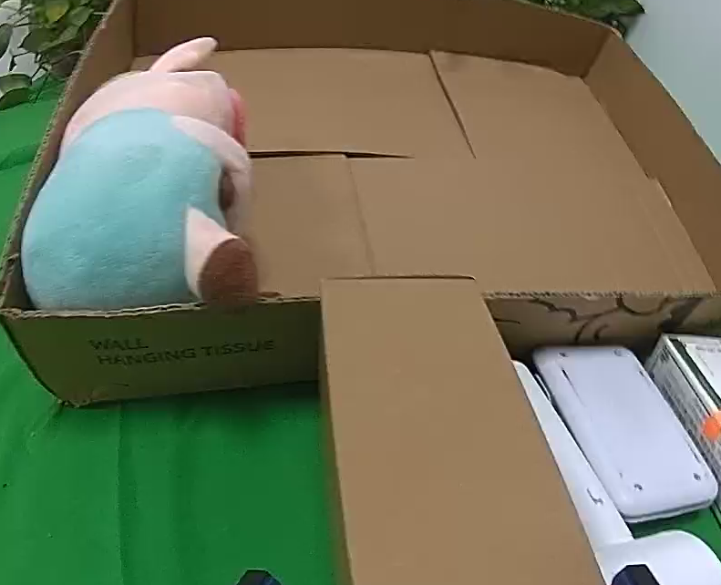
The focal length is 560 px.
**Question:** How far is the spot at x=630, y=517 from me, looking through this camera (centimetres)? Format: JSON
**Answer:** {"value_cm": 22.4}

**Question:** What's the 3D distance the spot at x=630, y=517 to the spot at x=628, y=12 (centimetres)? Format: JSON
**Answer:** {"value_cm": 130.9}

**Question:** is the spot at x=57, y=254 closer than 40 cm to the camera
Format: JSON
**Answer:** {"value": true}

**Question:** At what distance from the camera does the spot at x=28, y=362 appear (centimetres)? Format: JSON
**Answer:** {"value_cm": 24.4}

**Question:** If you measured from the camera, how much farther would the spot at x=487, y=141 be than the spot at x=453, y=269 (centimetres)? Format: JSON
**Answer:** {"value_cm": 10.2}

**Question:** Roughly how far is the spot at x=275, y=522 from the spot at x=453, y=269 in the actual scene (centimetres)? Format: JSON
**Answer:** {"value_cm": 20.1}

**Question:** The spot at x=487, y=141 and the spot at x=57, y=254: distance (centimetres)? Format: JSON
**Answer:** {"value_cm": 35.3}

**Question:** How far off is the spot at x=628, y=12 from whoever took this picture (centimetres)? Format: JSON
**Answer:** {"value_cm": 113.0}

